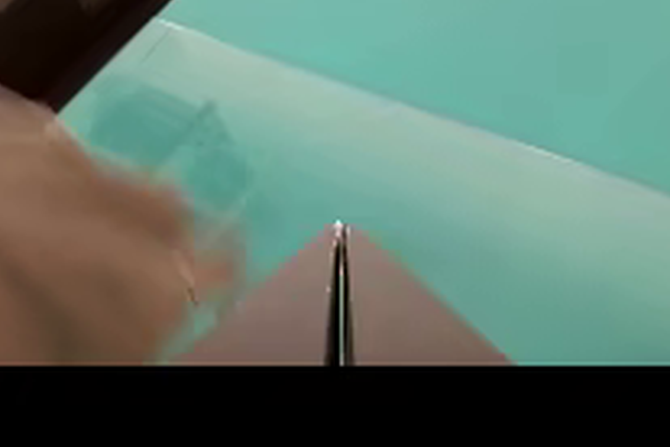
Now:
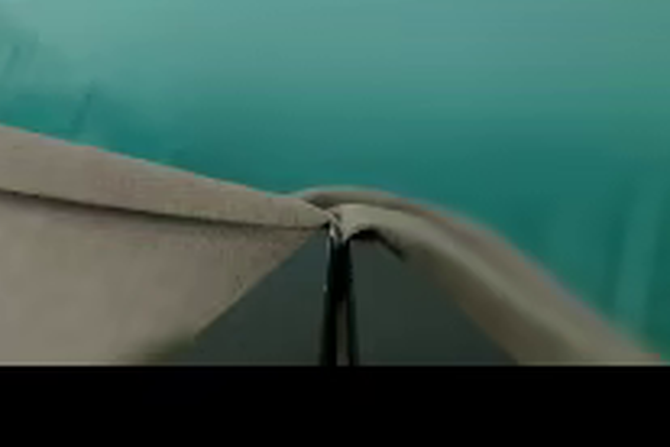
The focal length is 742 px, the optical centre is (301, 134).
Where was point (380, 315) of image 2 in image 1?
on the gripper
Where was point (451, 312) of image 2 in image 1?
on the gripper
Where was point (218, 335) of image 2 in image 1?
on the gripper
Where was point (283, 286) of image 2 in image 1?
on the gripper
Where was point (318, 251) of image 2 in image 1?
on the gripper
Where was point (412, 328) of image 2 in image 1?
on the gripper
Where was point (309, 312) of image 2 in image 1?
on the gripper
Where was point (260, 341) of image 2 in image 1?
on the gripper
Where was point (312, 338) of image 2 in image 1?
on the gripper
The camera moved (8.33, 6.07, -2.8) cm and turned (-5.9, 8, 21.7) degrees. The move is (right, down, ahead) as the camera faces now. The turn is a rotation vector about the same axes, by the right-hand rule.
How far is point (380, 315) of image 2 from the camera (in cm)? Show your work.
In image 1: it moves with the camera, so can't triangulate
Depth by eye: about 11.8 cm
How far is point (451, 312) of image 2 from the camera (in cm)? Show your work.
In image 1: it moves with the camera, so can't triangulate
Depth by eye: about 11.8 cm
